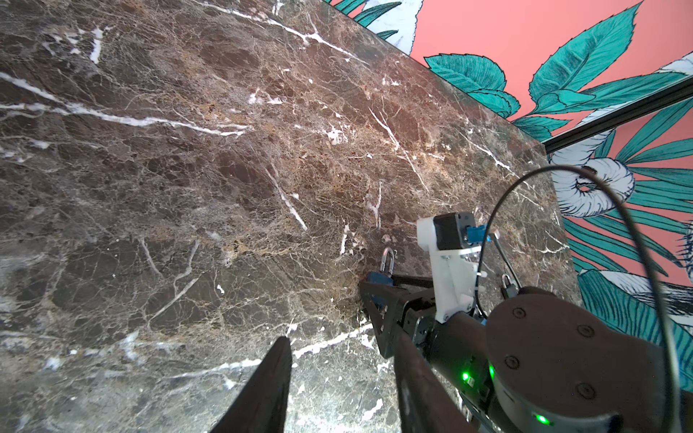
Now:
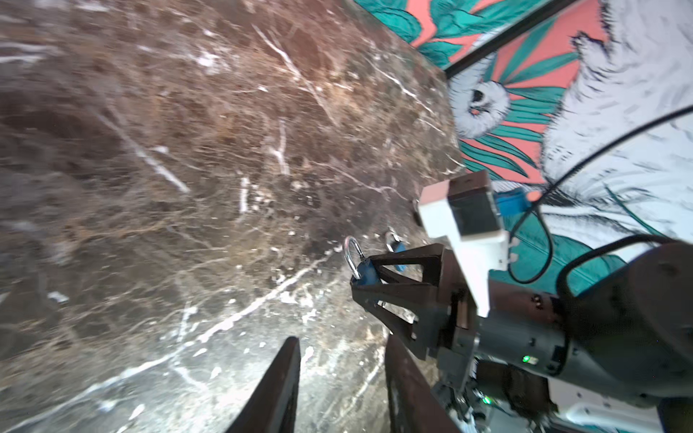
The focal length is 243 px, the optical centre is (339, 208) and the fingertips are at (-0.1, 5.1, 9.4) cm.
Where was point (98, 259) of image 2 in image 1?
[246, 269]
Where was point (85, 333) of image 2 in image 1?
[228, 321]
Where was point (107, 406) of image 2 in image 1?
[229, 385]
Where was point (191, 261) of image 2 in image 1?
[300, 285]
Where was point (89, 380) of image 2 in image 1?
[224, 358]
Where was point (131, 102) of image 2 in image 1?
[284, 161]
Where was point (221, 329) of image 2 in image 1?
[311, 351]
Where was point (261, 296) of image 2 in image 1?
[345, 332]
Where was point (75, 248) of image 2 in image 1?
[236, 257]
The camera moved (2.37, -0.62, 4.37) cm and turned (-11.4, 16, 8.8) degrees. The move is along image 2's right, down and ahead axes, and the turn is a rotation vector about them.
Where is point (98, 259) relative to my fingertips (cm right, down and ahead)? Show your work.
Same point in image 1: (246, 269)
Lens distortion: small
With the camera's turn undone = (246, 269) rotated by (11.4, -16, -8.8) degrees = (171, 245)
Parallax in x = 171 - 98 = 73 px
Pixels from centre = 171 - 339 = -168 px
Depth = (focal length × move right - pixels from centre × move ahead) / parallax = (243 × 2.37 - (-168) × 4.37) / 73 = (575.91 - (-734.16)) / 73 = 1310.07 / 73 = 17.9 cm
Right of the camera ≈ -17.7 cm
Down from the camera ≈ 3.6 cm
Offset = (right, down, depth) - fingertips = (-17.7, 3.6, 17.9) - (-0.1, 5.1, 9.4) = (-17.6, -1.5, 8.5) cm
Between the fingers? no
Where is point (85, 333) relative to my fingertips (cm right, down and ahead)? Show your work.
Same point in image 1: (228, 321)
Lens distortion: small
With the camera's turn undone = (228, 321) rotated by (11.4, -16, -8.8) degrees = (164, 302)
Parallax in x = 164 - 85 = 79 px
Pixels from centre = 164 - 339 = -175 px
Depth = (focal length × move right - pixels from centre × move ahead) / parallax = (243 × 2.37 - (-175) × 4.37) / 79 = (575.91 - (-764.75)) / 79 = 1340.66 / 79 = 17.0 cm
Right of the camera ≈ -17.7 cm
Down from the camera ≈ 8.2 cm
Offset = (right, down, depth) - fingertips = (-17.7, 8.2, 17.0) - (-0.1, 5.1, 9.4) = (-17.6, 3.1, 7.6) cm
Between the fingers? no
